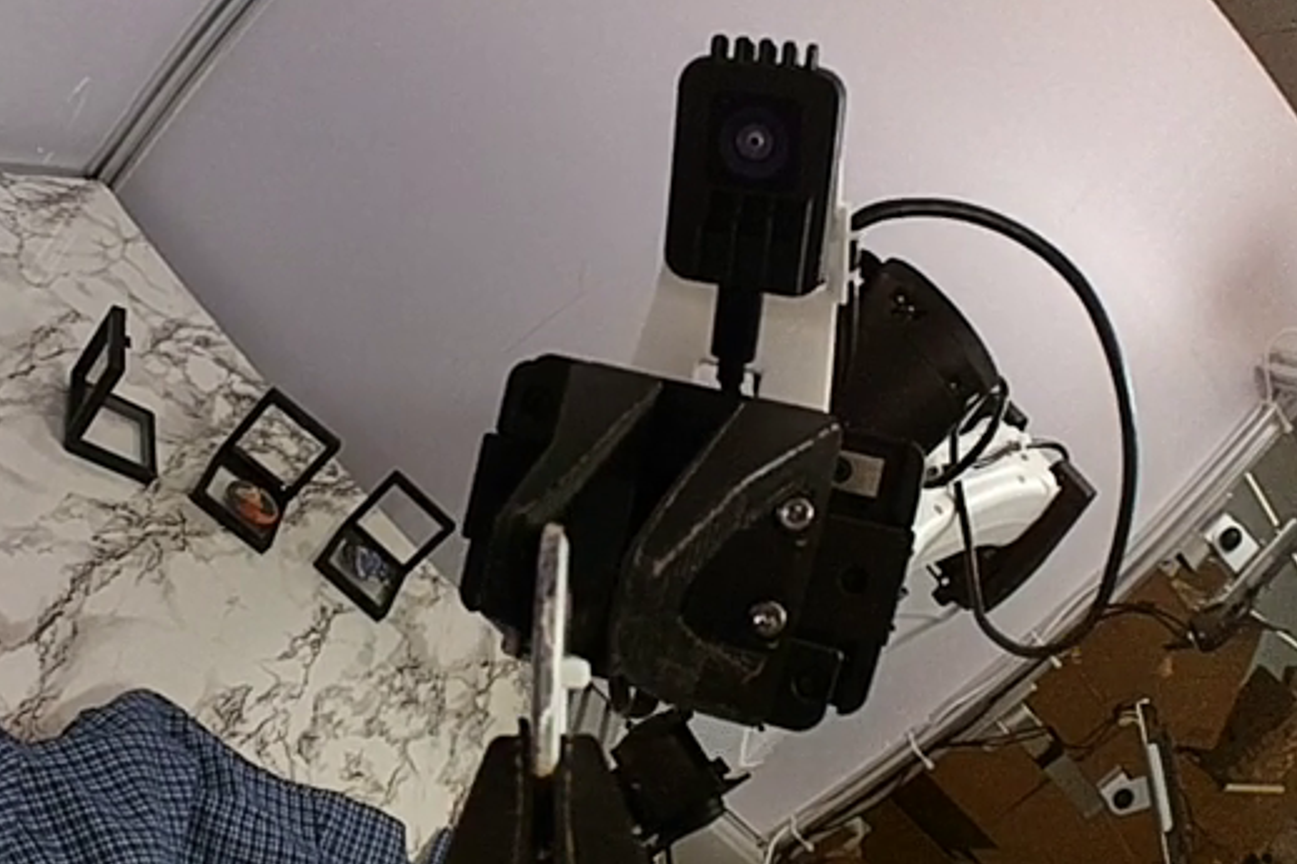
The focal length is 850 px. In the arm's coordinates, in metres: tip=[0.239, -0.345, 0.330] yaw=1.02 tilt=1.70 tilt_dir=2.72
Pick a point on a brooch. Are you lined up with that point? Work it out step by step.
Brooch: pixel (547, 629)
Spot straight below the gripper: below the picture
Gap right in the picture ≈ -0.014 m
Gap up in the picture ≈ 0.002 m
Picture right, in the arm's axes = (cos(yaw), sin(yaw)) = (cos(1.02), sin(1.02)) = (0.523, 0.852)
Picture up, in the arm's axes = (-sin(yaw), cos(yaw)) = (-0.852, 0.523)
Move = gap right × picture right + gap up × picture up = -0.014 × (0.523, 0.852) + 0.002 × (-0.852, 0.523) = (-0.009, -0.011) m
New position = tip + move = (0.239, -0.345) + (-0.009, -0.011) = (0.230, -0.356) m
Length of the move = √((-0.009)² + (-0.011)²) = 0.014 m
Lined up (within 0.02 m)? 0.014 < 0.02, so yes
